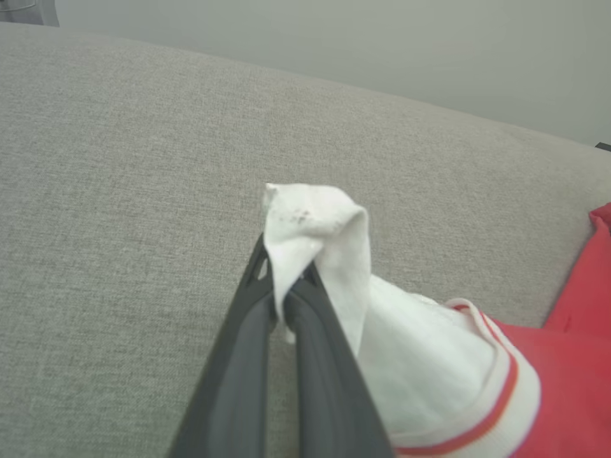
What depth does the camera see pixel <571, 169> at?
0.371 metres.

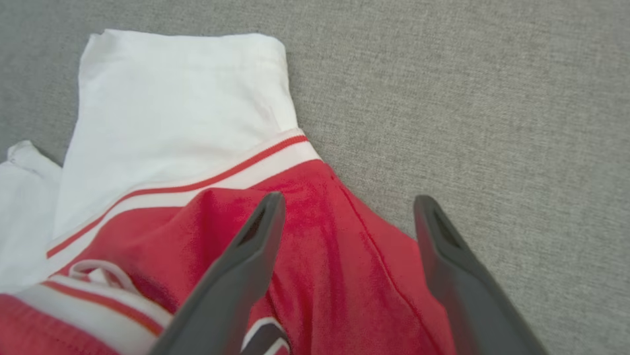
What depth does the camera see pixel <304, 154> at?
0.150 metres.

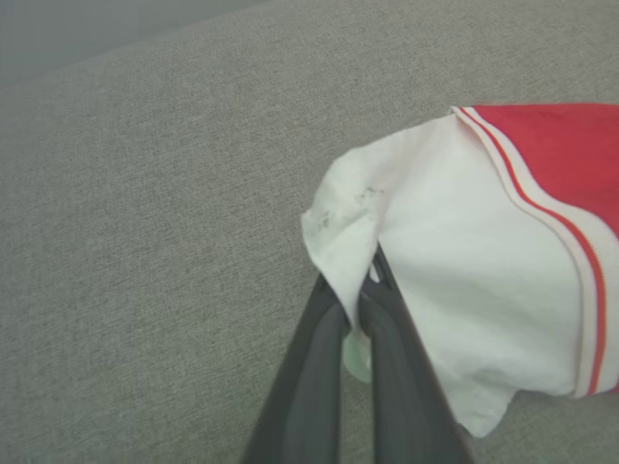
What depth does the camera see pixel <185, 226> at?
0.176 metres.

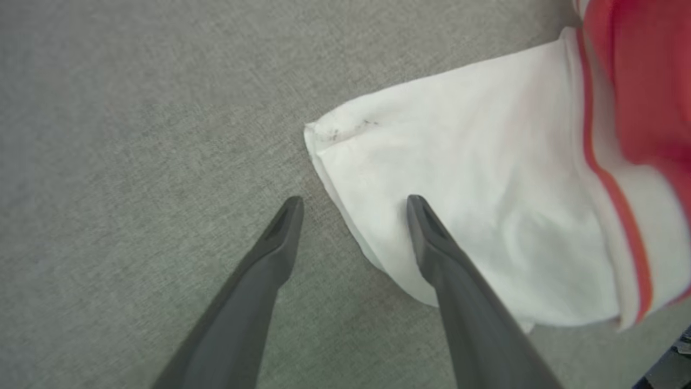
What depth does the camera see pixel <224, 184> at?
0.109 metres.

